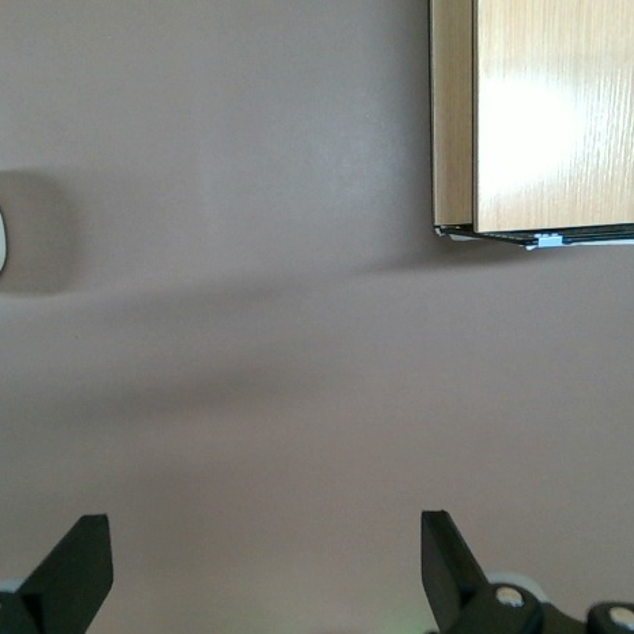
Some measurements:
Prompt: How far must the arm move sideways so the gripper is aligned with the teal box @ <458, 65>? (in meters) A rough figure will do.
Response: I don't see any teal box in this image.

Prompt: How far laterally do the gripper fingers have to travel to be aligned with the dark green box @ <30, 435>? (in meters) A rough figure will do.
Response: I can't find the dark green box in this picture.

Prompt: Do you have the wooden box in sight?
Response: yes

